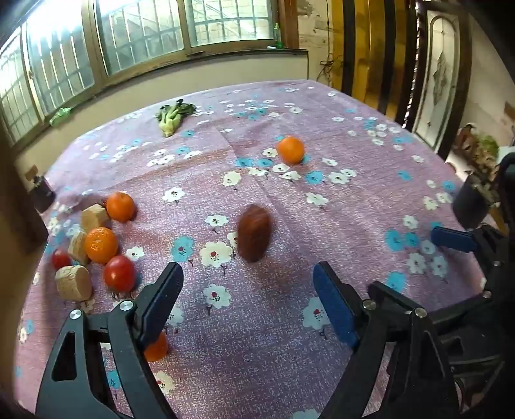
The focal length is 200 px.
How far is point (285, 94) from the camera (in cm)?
45.0
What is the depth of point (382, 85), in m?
0.891
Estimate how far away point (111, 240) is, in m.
0.156
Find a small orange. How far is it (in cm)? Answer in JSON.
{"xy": [100, 243], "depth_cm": 14.7}
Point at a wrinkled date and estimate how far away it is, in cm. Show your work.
Position in the image: (254, 223)
Endpoints: (248, 261), (258, 206)
Size in pixels = sqrt((258 - 248)^2 + (261 - 206)^2) = 56 px
True size ≈ 4.4 cm
Depth = focal length * true size / size in pixels = 200 * 4.4 / 56 = 15.7 cm
